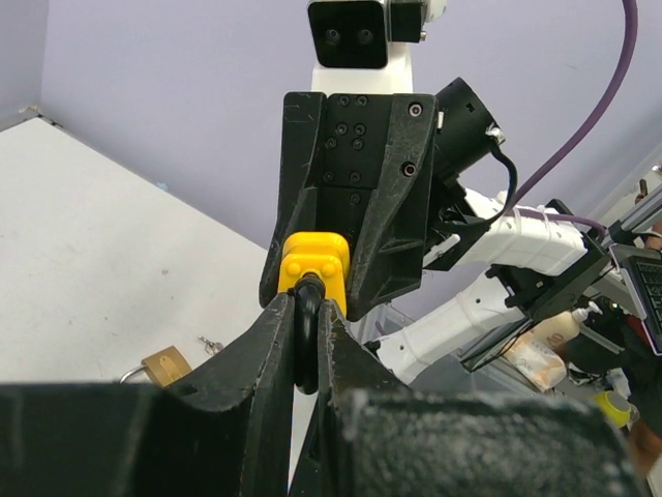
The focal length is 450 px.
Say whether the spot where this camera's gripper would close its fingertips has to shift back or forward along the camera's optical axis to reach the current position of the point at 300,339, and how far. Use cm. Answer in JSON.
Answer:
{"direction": "back", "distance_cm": 2.1}

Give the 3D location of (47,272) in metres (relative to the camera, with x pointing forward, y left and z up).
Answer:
(0.638, 0.413, -0.035)

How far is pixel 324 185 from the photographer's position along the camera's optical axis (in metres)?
0.253

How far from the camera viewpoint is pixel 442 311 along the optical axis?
592mm

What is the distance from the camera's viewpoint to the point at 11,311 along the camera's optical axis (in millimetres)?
576

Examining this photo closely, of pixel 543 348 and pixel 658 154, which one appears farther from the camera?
pixel 543 348

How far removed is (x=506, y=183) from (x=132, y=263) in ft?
2.145

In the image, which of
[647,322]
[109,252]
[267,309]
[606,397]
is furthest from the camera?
[606,397]

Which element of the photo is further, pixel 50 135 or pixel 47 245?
pixel 50 135

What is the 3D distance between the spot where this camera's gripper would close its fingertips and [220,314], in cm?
62.1

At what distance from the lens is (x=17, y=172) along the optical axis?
73.4cm

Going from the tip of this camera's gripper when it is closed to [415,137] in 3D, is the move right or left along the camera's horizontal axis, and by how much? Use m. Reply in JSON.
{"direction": "right", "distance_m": 0.049}

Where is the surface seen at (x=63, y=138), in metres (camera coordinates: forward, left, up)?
(0.844, 0.512, 0.211)

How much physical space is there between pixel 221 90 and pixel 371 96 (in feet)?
2.084

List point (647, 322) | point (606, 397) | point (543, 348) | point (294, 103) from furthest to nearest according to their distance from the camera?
point (543, 348) → point (606, 397) → point (647, 322) → point (294, 103)

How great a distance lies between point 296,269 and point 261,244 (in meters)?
0.793

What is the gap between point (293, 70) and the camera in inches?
29.88

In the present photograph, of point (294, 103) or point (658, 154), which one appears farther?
point (658, 154)

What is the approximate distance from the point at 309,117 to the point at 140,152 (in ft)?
2.536

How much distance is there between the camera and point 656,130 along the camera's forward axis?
0.727 metres

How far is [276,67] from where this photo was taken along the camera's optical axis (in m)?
0.761

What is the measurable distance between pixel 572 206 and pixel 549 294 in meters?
0.378

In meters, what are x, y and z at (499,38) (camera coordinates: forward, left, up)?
(0.690, -0.257, 0.321)

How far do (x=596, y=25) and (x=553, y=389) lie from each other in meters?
0.769

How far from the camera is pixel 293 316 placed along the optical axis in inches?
5.17

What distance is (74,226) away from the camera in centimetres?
71.6

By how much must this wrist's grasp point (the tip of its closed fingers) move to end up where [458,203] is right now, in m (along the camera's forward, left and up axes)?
(0.223, -0.113, 0.056)
